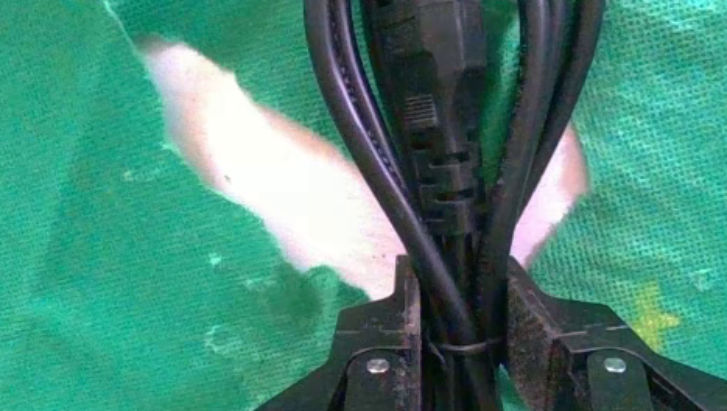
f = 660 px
| the spot at (296,338) depth estimate (metres) | 0.179 |
| point-to-point distance the spot at (296,338)–the spot at (421,203) (metres) | 0.058 |
| depth reading for the spot at (49,63) (metres) | 0.169 |
